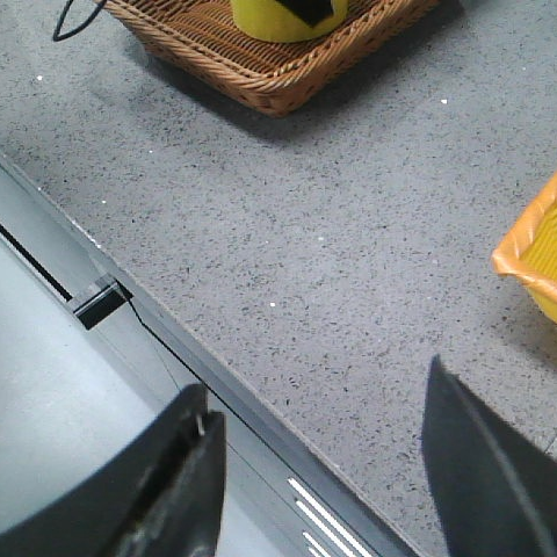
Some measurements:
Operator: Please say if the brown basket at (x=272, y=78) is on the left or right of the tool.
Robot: left
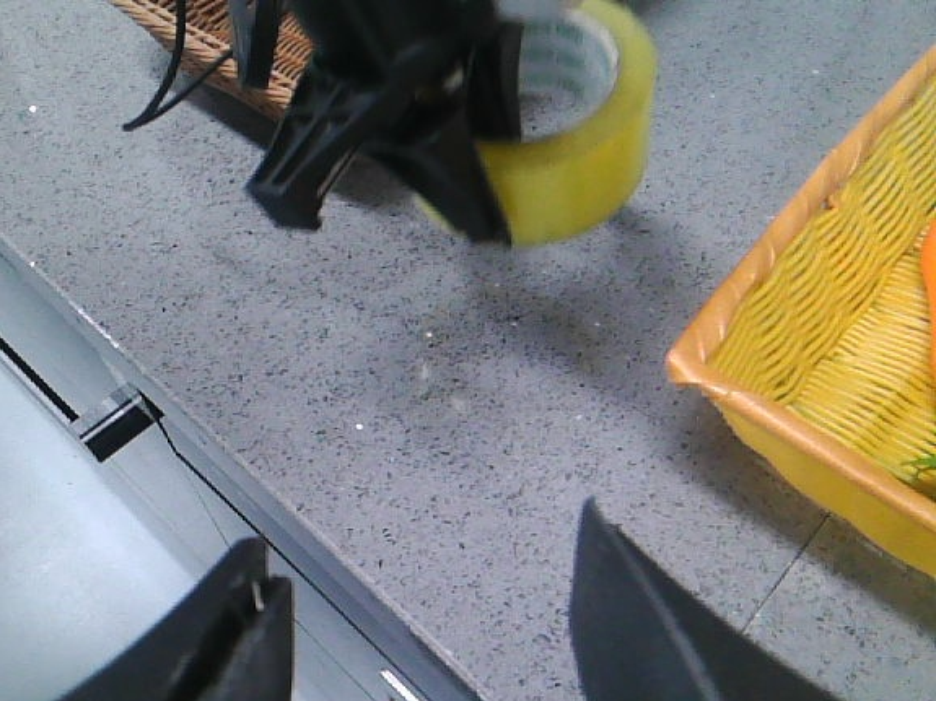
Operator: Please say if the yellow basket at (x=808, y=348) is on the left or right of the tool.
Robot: right
